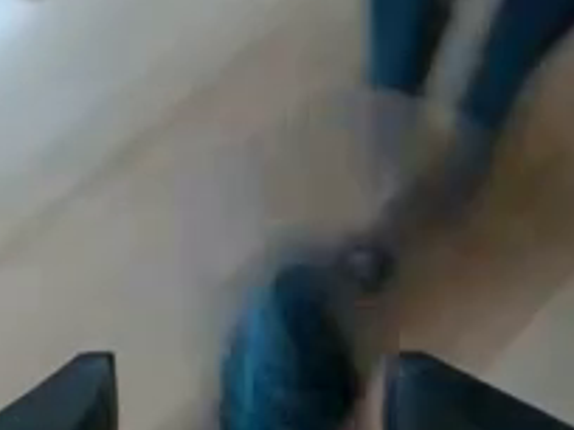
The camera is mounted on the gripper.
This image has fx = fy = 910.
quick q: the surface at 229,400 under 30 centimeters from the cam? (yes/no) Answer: Yes.
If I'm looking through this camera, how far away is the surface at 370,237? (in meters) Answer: About 0.24 meters.
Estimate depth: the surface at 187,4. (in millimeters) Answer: About 290 millimeters.
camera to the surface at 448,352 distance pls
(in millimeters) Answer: About 226 millimeters.
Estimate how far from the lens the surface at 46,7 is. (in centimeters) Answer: About 29 centimeters.
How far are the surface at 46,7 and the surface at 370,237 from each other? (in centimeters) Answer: About 13 centimeters.
